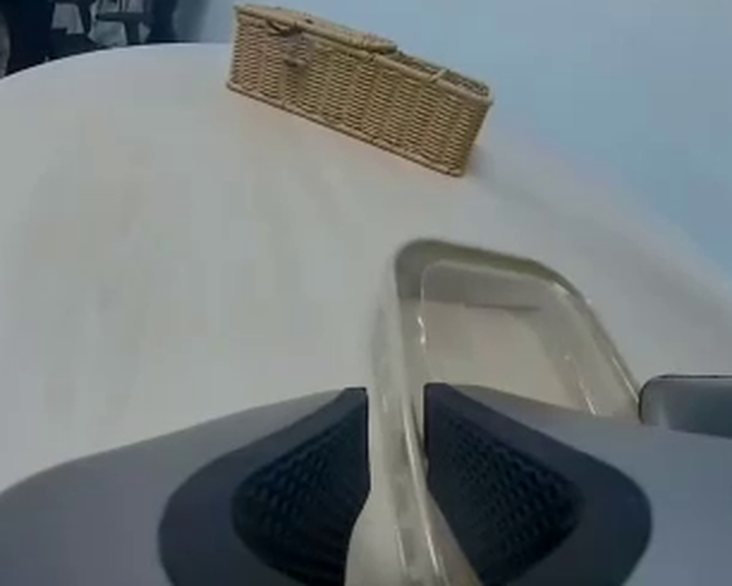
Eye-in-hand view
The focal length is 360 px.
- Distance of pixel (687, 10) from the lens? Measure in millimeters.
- 558 mm
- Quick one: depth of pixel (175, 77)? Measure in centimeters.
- 36.0 cm
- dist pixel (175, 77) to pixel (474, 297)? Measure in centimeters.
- 42.7 cm
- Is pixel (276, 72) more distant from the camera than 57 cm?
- nope
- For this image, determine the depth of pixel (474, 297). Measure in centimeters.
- 17.9 cm
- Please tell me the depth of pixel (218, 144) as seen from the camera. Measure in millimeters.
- 277 mm
